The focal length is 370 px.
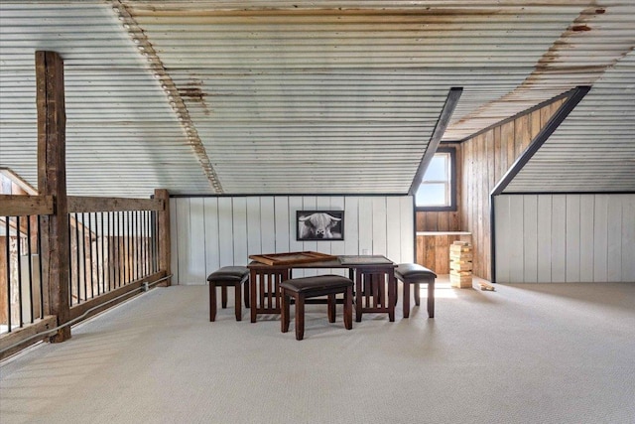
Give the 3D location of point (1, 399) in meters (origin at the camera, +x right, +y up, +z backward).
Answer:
(-1.98, -1.18, -2.32)

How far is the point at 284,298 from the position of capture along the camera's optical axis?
3566mm

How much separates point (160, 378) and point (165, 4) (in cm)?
285

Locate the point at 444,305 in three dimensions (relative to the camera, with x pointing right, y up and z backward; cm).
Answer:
(156, -114, -452)

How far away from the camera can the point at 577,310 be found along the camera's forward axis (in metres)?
4.24

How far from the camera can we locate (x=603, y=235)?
19.0 ft

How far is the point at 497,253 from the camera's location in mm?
5785

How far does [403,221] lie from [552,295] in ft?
7.36

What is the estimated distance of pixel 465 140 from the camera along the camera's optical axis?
6.62 metres

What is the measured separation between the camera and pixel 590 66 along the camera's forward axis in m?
3.70

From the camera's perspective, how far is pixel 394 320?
3869mm

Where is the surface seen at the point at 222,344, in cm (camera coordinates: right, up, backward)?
(-83, -116, -325)

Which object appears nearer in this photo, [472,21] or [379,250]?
[472,21]

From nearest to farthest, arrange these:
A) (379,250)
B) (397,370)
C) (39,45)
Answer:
(397,370) < (39,45) < (379,250)

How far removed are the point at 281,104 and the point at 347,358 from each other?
2.75 m

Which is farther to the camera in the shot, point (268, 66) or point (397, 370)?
point (268, 66)

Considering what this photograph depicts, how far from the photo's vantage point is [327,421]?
2.06 m

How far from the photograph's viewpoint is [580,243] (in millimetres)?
5793

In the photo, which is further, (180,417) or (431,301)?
(431,301)

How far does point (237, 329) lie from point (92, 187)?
3579mm

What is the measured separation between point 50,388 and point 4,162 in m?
3.98

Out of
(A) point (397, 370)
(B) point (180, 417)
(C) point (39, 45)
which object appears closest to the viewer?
(B) point (180, 417)

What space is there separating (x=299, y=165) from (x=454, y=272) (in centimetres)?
281
